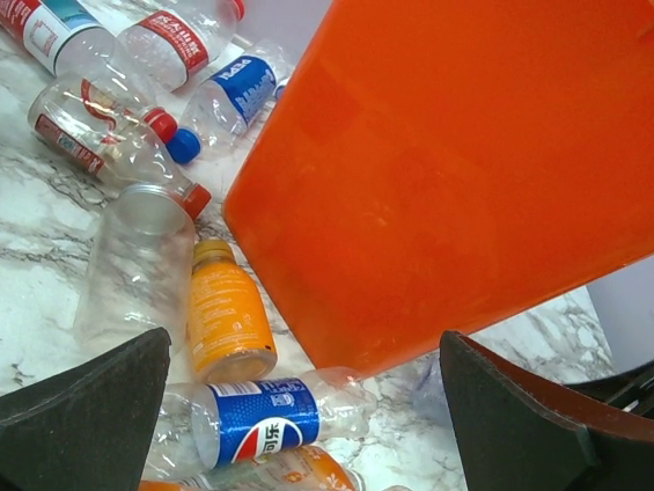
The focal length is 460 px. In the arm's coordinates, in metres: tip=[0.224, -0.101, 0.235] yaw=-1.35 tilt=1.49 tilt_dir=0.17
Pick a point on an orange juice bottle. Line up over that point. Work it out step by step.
Orange juice bottle: pixel (232, 341)
Where the gripper would land: (132, 470)
Offset right in the image ~ 0.036 m
Offset up in the image ~ 0.081 m
Image right, in the arm's axes = (cos(yaw), sin(yaw)) = (cos(-1.35), sin(-1.35)) = (0.219, -0.976)
Image up, in the arm's axes = (-sin(yaw), cos(yaw)) = (0.976, 0.219)
Move = offset right * image right + offset up * image up = 0.036 * (0.219, -0.976) + 0.081 * (0.976, 0.219) = (0.087, -0.017) m
New position = tip + move = (0.224, -0.101) + (0.087, -0.017) = (0.311, -0.118) m
Distance to move = sqrt(0.087**2 + (-0.017)**2) = 0.089 m
Lined up before moving (within 0.02 m)? 0.089 >= 0.02, so no
